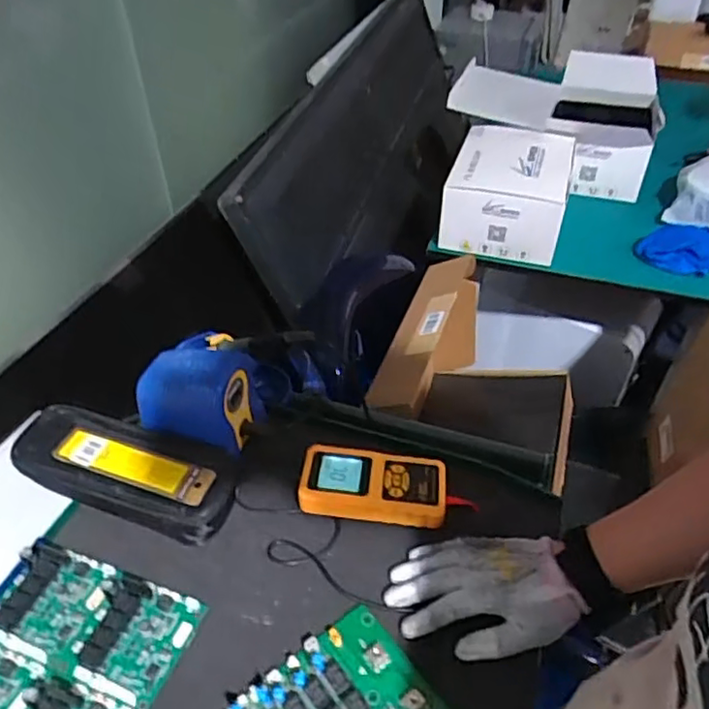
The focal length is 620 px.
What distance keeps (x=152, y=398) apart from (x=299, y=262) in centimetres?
58.9

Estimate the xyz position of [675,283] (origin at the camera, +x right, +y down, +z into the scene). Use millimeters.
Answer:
(538, -120, 1054)

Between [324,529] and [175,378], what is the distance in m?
0.210

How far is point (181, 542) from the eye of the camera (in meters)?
0.596

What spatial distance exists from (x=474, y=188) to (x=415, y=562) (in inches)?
26.16

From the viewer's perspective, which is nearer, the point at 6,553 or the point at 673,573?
the point at 673,573

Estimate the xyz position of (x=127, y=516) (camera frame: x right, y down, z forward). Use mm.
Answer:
(-221, 158, 601)

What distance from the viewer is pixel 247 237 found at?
3.612 ft

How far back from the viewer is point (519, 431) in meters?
1.053

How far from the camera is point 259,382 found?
77.5 cm

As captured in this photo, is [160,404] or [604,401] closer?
[160,404]

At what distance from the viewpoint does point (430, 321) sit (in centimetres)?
90.5

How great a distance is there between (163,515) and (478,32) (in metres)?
1.817

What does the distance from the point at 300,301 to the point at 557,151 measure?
0.529 metres

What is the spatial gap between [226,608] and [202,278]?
3.428 ft

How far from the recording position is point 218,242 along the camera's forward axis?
134.7 cm

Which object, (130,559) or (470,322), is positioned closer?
(130,559)

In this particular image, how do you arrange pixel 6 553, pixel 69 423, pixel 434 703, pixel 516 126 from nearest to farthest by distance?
1. pixel 434 703
2. pixel 69 423
3. pixel 6 553
4. pixel 516 126

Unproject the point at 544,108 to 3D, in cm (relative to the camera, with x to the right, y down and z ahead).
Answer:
(38.4, -49.6, 125.9)

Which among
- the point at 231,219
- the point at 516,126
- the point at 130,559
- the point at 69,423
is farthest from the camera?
the point at 516,126

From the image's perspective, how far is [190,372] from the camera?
2.024ft

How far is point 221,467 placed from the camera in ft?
2.048

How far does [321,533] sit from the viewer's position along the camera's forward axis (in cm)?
60.3
